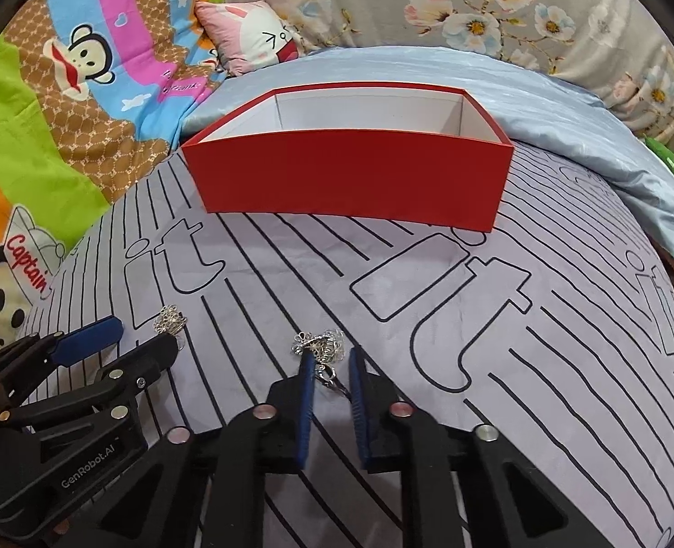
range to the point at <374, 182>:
16.9 centimetres
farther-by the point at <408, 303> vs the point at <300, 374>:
4.6 centimetres
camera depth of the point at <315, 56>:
77.9 centimetres
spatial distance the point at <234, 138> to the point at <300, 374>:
15.2 centimetres
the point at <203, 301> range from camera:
15.7 centimetres
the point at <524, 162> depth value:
24.3 centimetres
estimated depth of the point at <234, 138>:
16.2 centimetres
